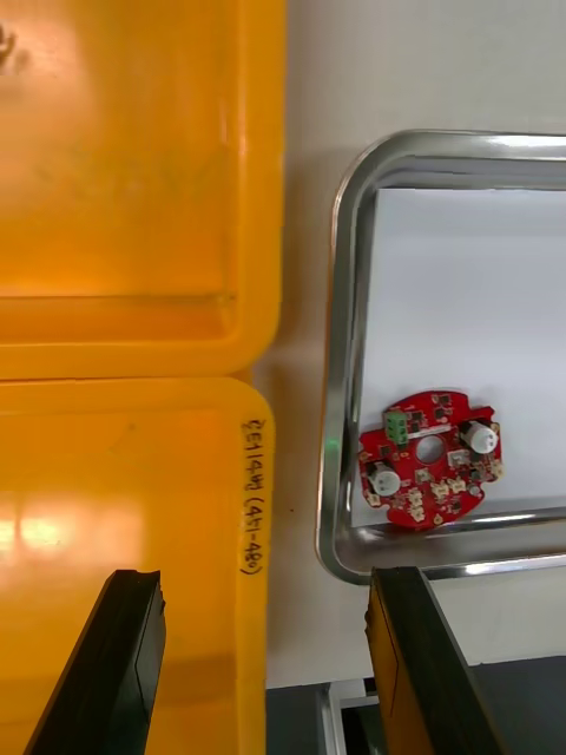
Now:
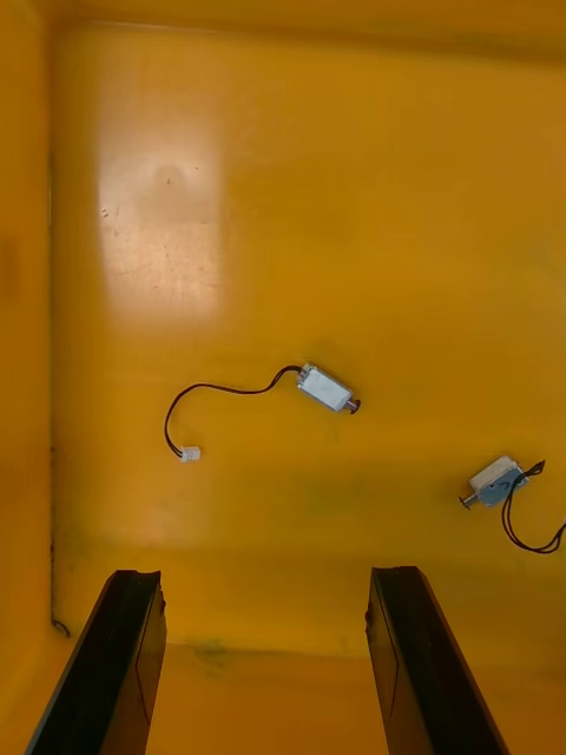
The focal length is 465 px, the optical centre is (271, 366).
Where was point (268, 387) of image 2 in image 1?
out of view
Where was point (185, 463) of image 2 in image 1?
out of view
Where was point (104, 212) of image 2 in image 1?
out of view
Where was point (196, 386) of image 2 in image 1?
out of view
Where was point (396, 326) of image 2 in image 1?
out of view
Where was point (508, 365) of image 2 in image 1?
out of view
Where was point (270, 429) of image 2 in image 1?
out of view
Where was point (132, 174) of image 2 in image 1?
out of view
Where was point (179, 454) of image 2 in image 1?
out of view
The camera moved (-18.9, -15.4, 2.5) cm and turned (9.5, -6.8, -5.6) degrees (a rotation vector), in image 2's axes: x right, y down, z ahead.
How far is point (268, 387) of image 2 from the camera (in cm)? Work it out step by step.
Same point in image 1: out of view, so can't triangulate
Estimated depth ≈ 19.8 cm
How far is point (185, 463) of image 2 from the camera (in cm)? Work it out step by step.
Same point in image 1: out of view, so can't triangulate
Estimated depth ≈ 20.6 cm
